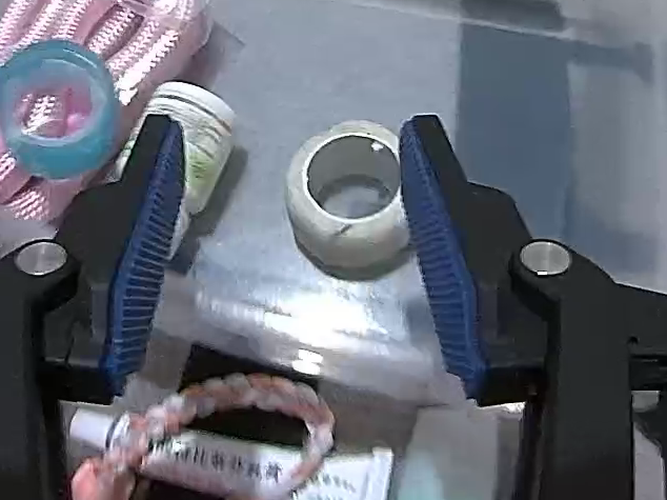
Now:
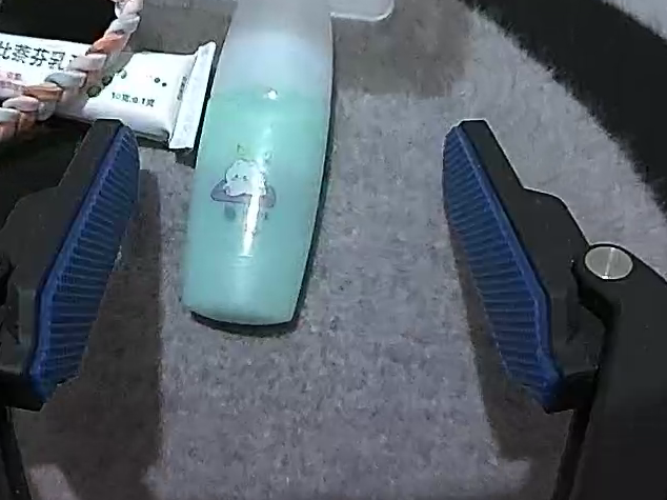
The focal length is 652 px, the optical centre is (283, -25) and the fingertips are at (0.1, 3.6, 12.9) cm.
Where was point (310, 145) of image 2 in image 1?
out of view
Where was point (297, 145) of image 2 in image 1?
out of view
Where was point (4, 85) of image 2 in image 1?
[205, 485]
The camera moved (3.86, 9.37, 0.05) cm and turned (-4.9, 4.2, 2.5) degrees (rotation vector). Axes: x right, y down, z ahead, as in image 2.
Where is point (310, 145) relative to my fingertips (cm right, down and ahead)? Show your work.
Same point in image 1: out of view, so can't triangulate
Depth ~ 11.9 cm
Right of the camera = (x - centre x) * depth / focal length = (310 - 283) * 11.9 / 652 = 0.5 cm
Down from the camera = (y - centre y) * depth / focal length = (145 - (-25)) * 11.9 / 652 = 3.1 cm
Offset = (right, down, depth) - fingertips = (0.5, 3.1, 11.9) - (0.1, 3.6, 12.9) = (0.4, -0.5, -1.0) cm
Would closing now pinch that exact spot? yes
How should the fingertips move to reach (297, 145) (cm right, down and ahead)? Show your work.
Same point in image 1: out of view, so can't triangulate
Depth ~ 11.8 cm
Right of the camera = (x - centre x) * depth / focal length = (297 - 283) * 11.8 / 652 = 0.3 cm
Down from the camera = (y - centre y) * depth / focal length = (145 - (-25)) * 11.8 / 652 = 3.1 cm
Offset = (right, down, depth) - fingertips = (0.3, 3.1, 11.8) - (0.1, 3.6, 12.9) = (0.2, -0.5, -1.1) cm
Would closing now pinch that exact spot? yes
